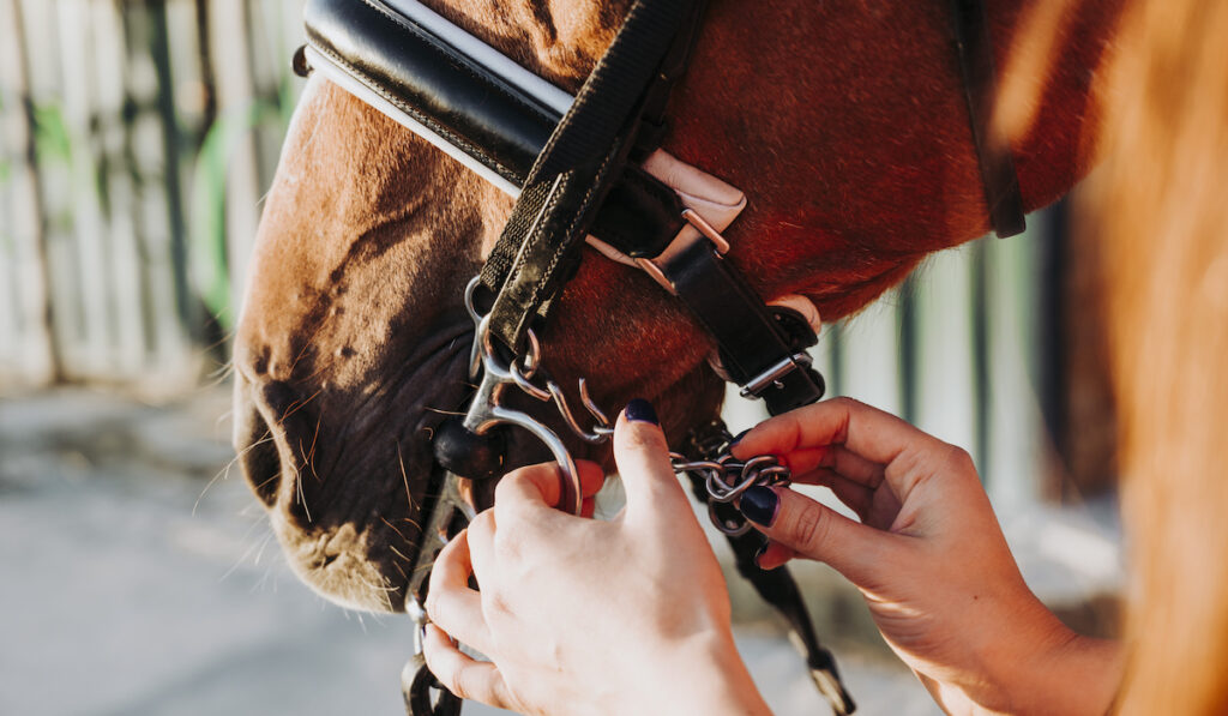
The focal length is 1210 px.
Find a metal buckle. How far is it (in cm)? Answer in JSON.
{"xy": [775, 374], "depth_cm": 49.4}
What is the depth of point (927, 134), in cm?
45.3
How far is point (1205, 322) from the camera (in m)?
0.34
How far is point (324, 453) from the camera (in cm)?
53.7
